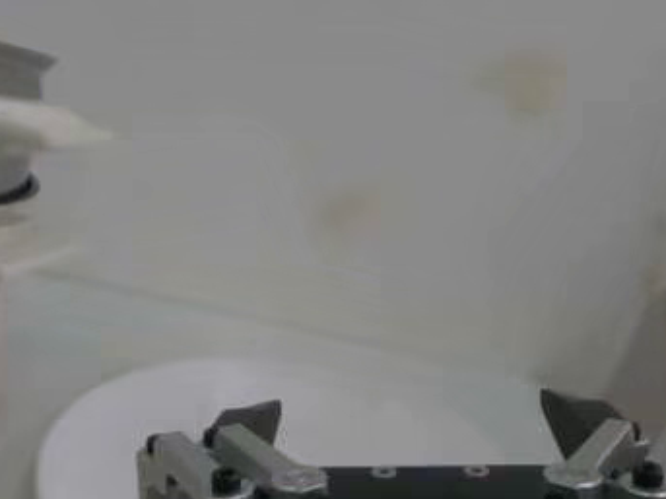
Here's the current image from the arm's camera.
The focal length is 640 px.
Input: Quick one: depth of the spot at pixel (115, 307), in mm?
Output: 644 millimetres
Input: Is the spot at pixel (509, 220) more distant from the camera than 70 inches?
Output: No
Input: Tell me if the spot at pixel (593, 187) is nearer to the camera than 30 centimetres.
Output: No
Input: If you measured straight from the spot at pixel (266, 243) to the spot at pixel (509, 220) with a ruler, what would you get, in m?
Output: 0.273 metres
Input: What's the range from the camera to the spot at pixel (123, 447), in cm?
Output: 38.6 centimetres
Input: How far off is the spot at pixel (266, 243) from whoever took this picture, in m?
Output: 0.699 metres
